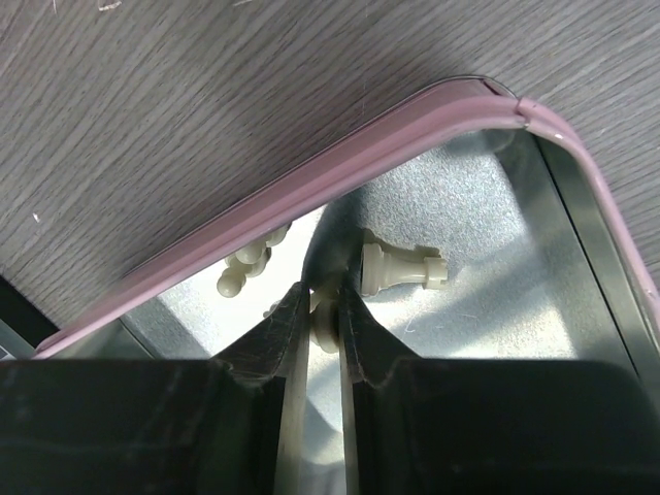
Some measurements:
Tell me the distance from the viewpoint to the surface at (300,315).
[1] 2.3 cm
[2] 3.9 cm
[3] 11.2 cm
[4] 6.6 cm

[3] 11.2 cm

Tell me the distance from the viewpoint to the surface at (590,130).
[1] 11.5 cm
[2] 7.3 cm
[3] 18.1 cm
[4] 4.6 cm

[1] 11.5 cm

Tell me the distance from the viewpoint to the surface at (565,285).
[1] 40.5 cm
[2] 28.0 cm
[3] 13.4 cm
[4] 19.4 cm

[3] 13.4 cm

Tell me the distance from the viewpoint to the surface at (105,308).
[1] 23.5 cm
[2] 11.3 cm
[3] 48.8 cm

[2] 11.3 cm

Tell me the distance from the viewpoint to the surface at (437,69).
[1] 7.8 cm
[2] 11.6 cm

[2] 11.6 cm

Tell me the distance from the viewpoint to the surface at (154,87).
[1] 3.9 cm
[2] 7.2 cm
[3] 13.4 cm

[3] 13.4 cm

